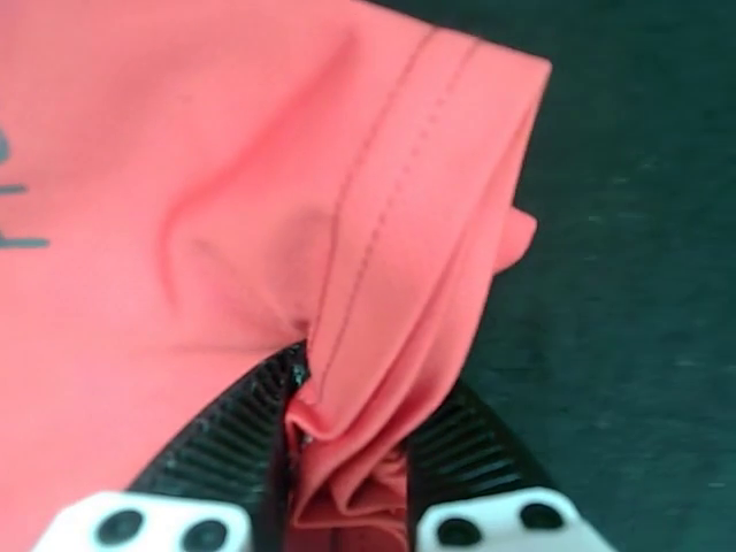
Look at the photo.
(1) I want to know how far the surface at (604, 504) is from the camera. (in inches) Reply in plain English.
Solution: The surface at (604, 504) lies at roughly 5.6 in from the camera.
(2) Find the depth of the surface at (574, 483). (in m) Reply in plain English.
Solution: The surface at (574, 483) appears at a camera distance of 0.139 m.
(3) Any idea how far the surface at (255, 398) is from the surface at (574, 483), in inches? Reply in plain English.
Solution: As the crow flies, the surface at (255, 398) to the surface at (574, 483) is 3.6 in.
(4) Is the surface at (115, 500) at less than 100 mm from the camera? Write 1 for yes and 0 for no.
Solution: 1
